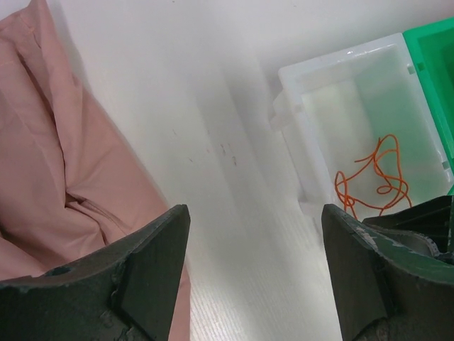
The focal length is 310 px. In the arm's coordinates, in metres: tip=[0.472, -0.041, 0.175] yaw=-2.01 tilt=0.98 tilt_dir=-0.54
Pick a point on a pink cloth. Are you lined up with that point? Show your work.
Pink cloth: pixel (54, 191)
Where the gripper would land, going straight down: (230, 204)
Error right in the picture ≈ -0.148 m
Error up in the picture ≈ 0.012 m
Picture right, in the arm's axes = (cos(yaw), sin(yaw)) = (cos(-2.01), sin(-2.01)) = (-0.425, -0.905)
Picture up, in the arm's axes = (-sin(yaw), cos(yaw)) = (0.905, -0.425)
Move = error right × picture right + error up × picture up = -0.148 × (-0.425, -0.905) + 0.012 × (0.905, -0.425) = (0.074, 0.129) m
New position = tip + move = (0.472, -0.041) + (0.074, 0.129) = (0.546, 0.088) m
Length of the move = √(0.074² + 0.129²) = 0.149 m
Lined up (within 0.02 m)? 0.149 ≥ 0.02, so no
